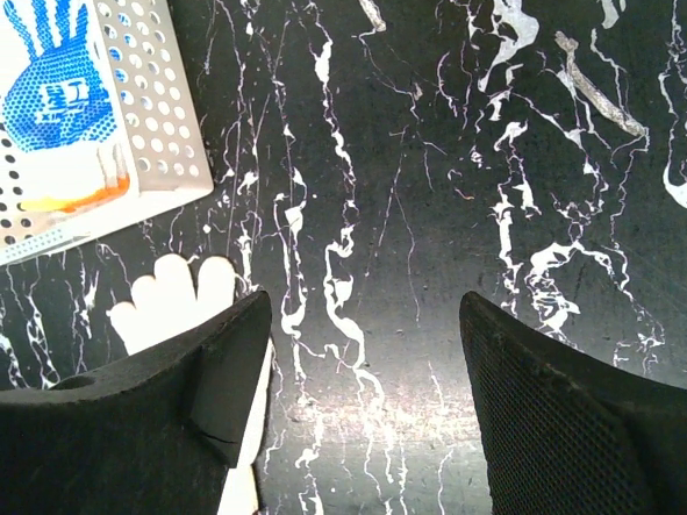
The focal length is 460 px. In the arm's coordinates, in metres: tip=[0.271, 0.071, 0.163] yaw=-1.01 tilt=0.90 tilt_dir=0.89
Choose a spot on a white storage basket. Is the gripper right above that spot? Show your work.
White storage basket: at (130, 27)
Going straight down, the gripper lands at: (459, 266)
Error right in the picture ≈ -0.212 m
Error up in the picture ≈ 0.160 m
Picture right, in the arm's axes = (cos(yaw), sin(yaw)) = (cos(-1.01), sin(-1.01)) = (0.532, -0.847)
Picture up, in the arm's axes = (-sin(yaw), cos(yaw)) = (0.847, 0.532)
Move = error right × picture right + error up × picture up = -0.212 × (0.532, -0.847) + 0.160 × (0.847, 0.532) = (0.023, 0.265) m
Target = tip + move = (0.271, 0.071) + (0.023, 0.265) = (0.294, 0.336) m
Length of the move = √(0.023² + 0.265²) = 0.266 m
Lined up (within 0.02 m)? 0.266 ≥ 0.02, so no
